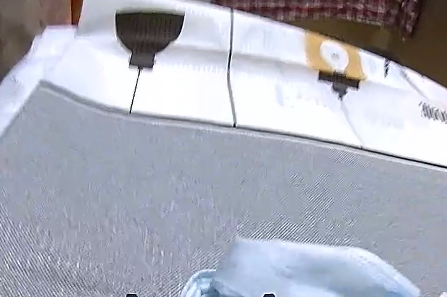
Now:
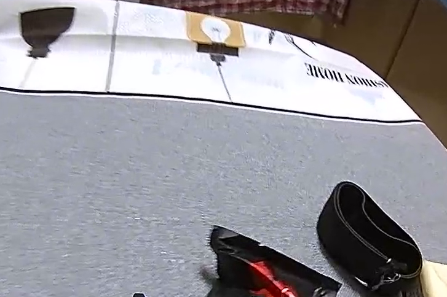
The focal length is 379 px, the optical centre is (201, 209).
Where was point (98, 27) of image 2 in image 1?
[209, 40]
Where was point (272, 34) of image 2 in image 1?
[387, 66]
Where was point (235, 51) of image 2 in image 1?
[356, 83]
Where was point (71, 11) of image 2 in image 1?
[180, 18]
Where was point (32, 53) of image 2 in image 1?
[134, 62]
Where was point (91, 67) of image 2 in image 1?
[206, 88]
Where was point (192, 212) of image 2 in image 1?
hidden
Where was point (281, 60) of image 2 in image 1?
[398, 97]
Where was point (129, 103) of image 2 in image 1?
[261, 143]
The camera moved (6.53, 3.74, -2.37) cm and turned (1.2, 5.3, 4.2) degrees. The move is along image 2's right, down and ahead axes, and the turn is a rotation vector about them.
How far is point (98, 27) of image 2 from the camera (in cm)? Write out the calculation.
In image 1: (209, 40)
Lens distortion: too large to triangulate
Depth by eye: about 30.7 cm
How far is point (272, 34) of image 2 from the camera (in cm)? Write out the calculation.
In image 1: (387, 66)
Lens distortion: too large to triangulate
Depth by eye: about 36.2 cm
